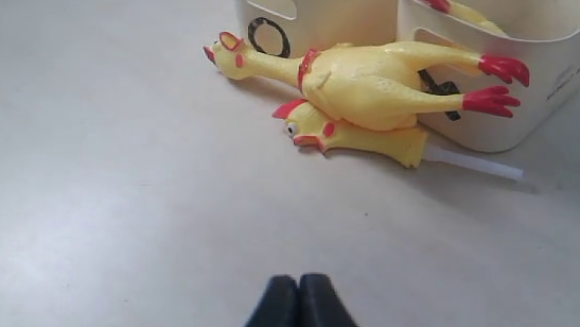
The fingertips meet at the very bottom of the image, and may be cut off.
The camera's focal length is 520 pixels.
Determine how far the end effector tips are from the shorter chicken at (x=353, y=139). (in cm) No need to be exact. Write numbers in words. forty-three centimetres
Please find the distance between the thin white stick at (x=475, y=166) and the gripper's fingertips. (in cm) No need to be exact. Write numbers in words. forty-four centimetres
